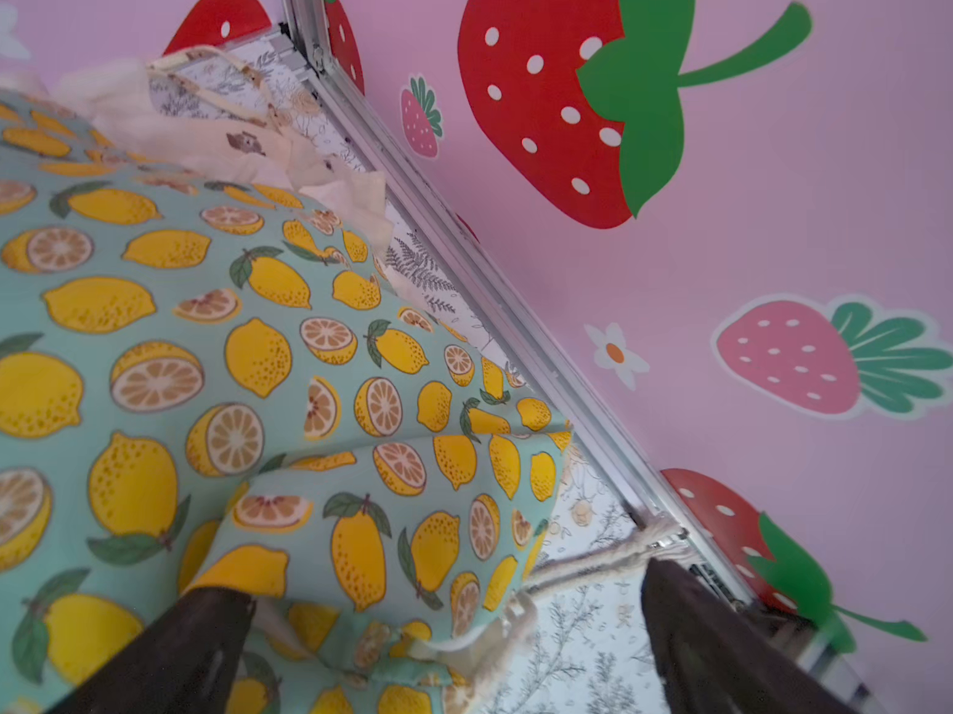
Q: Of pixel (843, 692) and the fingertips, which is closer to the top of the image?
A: the fingertips
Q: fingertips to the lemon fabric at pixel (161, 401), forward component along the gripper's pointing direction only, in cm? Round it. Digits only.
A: 4
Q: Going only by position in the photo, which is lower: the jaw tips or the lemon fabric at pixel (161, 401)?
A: the jaw tips
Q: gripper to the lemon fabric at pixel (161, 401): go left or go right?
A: left
